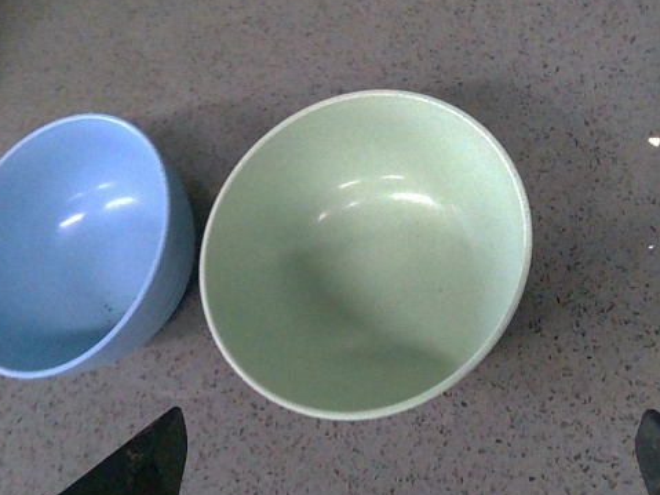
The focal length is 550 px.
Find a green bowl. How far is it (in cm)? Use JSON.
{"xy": [369, 237], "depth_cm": 26.4}
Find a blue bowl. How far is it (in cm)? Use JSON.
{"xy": [72, 257], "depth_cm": 31.4}
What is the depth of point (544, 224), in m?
0.25
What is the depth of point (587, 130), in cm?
24.9
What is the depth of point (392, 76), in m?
0.29
